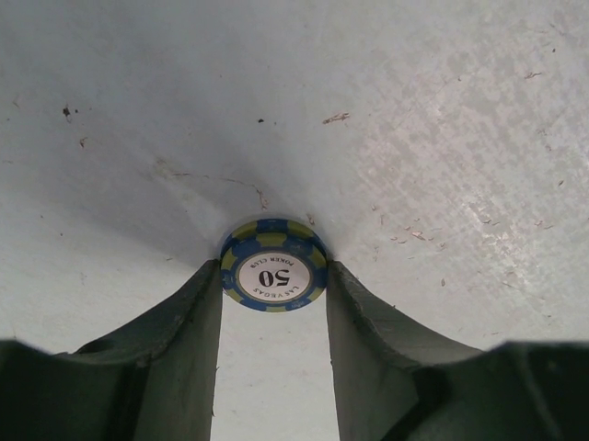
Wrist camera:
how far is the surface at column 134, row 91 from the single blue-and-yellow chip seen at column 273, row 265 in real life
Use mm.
72 millimetres
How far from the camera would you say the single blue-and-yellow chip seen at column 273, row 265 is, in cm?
14.1 centimetres
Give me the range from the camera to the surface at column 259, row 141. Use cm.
11.9 centimetres
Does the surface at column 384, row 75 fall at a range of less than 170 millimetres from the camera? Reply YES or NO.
YES
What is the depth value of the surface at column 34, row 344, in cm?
17.9 centimetres
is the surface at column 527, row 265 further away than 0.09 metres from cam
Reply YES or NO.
YES
